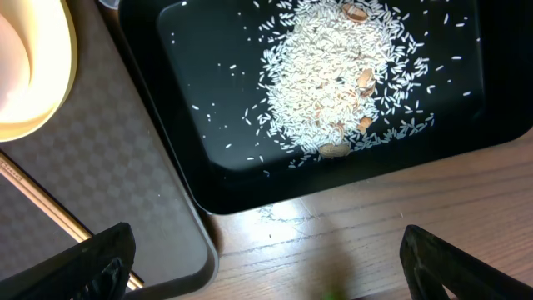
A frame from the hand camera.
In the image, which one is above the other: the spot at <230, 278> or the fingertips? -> The fingertips.
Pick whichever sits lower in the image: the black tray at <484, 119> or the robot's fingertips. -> The robot's fingertips.
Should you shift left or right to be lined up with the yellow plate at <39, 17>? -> Left.
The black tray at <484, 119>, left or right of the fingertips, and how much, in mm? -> Right: 192 millimetres.
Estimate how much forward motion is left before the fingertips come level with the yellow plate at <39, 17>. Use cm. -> 17.7 centimetres.
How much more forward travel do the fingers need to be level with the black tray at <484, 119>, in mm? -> 153 millimetres.
